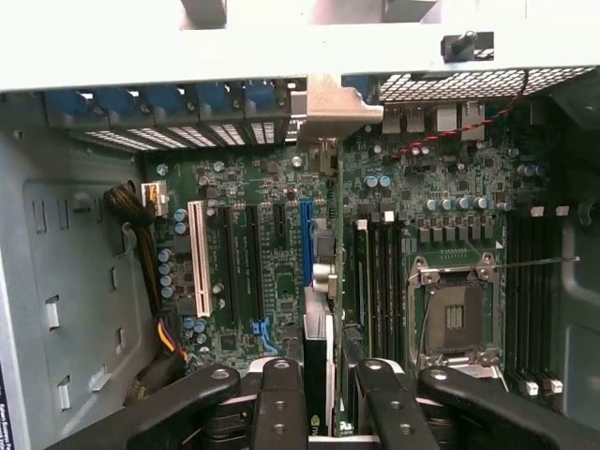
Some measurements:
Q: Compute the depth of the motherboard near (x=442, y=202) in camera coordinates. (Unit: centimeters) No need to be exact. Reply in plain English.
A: The motherboard near (x=442, y=202) has a depth from the camera of 28 cm.
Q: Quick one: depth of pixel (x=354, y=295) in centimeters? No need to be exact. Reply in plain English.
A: Pixel (x=354, y=295) appears at a camera distance of 29 cm.
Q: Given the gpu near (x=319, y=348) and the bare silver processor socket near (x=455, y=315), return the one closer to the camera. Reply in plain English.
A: Weighing the gpu near (x=319, y=348) against the bare silver processor socket near (x=455, y=315) for camera distance, the nearer is the gpu.
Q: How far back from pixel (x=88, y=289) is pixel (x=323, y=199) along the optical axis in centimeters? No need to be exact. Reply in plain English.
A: How much farther pixel (x=323, y=199) is than pixel (x=88, y=289) from the camera: 9 cm.
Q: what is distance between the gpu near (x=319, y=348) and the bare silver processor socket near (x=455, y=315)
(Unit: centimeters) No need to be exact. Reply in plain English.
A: The segment joining the gpu near (x=319, y=348) and the bare silver processor socket near (x=455, y=315) has a length of 21 cm.
